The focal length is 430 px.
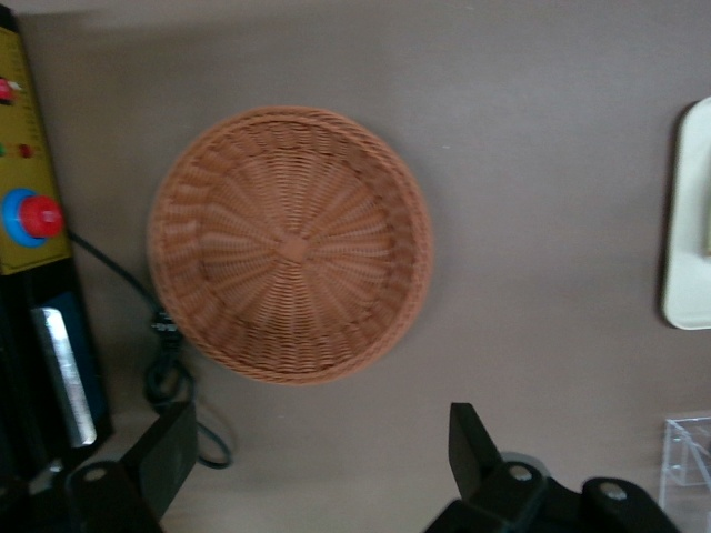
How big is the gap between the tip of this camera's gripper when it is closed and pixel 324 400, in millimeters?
398

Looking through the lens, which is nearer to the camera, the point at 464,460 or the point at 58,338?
the point at 464,460

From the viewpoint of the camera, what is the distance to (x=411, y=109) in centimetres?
46.7

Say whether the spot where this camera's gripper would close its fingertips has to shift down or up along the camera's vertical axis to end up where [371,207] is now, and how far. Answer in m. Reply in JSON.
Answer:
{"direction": "up", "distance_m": 0.124}

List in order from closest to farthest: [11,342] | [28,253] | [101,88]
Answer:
[11,342], [28,253], [101,88]

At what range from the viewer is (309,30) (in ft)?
1.473

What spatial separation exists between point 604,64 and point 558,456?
0.478 metres

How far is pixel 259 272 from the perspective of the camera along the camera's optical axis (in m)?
0.492

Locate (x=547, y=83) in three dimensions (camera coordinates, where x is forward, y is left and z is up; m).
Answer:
(0.462, -0.203, 0.203)

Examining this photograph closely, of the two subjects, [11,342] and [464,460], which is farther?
[11,342]

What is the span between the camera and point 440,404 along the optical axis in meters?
0.548

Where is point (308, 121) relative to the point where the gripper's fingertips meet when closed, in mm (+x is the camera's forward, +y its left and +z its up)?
(252, 36, 198)

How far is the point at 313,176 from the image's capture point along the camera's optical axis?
1.533 feet

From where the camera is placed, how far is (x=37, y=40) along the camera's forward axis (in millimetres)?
451

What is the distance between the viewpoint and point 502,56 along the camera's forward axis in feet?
1.494

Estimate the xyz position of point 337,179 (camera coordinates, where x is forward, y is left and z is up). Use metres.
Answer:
(0.468, 0.023, 0.101)

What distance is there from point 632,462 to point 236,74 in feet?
2.253

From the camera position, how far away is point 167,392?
539 millimetres

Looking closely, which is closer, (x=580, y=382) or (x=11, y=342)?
(x=11, y=342)

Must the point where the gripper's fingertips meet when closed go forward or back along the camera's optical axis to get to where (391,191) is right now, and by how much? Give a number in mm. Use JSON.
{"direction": "forward", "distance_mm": 285}

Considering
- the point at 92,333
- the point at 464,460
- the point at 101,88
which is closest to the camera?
the point at 464,460

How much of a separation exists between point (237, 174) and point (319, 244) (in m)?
0.117

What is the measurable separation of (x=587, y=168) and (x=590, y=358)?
233mm

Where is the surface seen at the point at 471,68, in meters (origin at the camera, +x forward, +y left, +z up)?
(0.458, -0.121, 0.218)

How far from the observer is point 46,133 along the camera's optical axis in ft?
1.543

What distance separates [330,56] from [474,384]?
420mm

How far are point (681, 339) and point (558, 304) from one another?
16.5 cm
